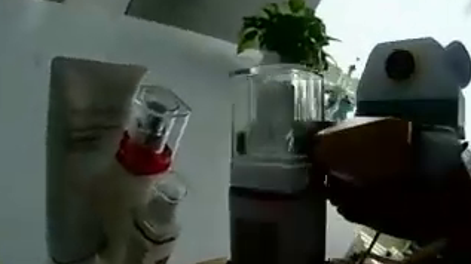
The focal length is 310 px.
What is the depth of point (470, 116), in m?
2.013
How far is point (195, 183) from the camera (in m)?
0.416
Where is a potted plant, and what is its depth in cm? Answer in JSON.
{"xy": [286, 30], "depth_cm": 115.0}
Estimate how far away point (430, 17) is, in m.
2.111
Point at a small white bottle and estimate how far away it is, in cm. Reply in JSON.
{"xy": [155, 235], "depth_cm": 18.9}
